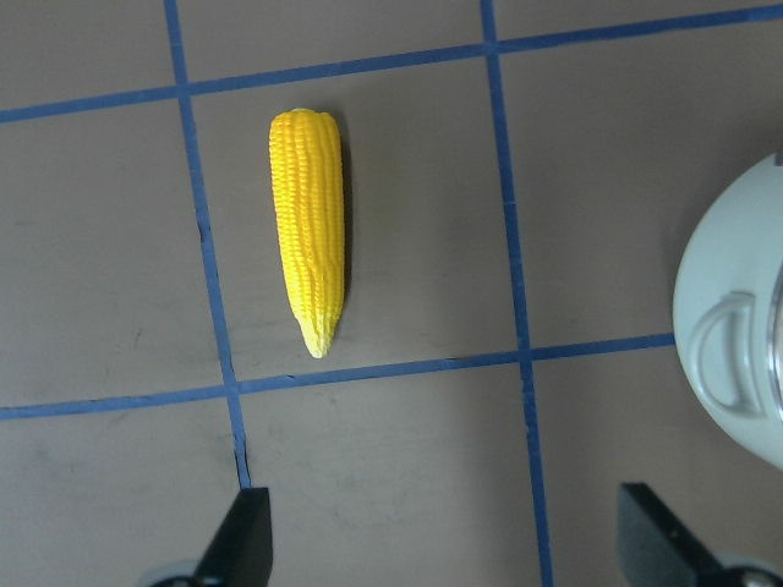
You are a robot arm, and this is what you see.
Q: tcp to the corn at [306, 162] along the approach axis, how far
Answer in inches.
A: about 9.9in
Q: In the tool frame, what is the left/right and up/down move toward the corn? Answer in inches.
A: 2.9in left, then 4.9in up
